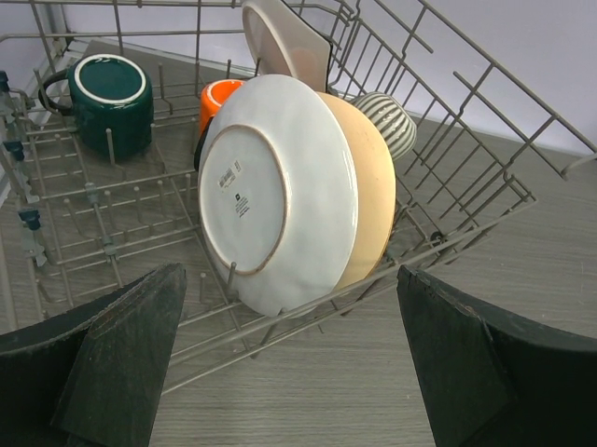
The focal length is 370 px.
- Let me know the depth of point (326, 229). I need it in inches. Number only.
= 10.4
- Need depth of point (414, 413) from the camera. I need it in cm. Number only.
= 40.4
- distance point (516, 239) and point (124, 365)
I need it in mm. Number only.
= 663
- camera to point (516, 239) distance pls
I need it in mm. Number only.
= 614
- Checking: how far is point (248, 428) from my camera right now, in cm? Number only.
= 34.9
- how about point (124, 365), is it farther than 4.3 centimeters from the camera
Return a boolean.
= true
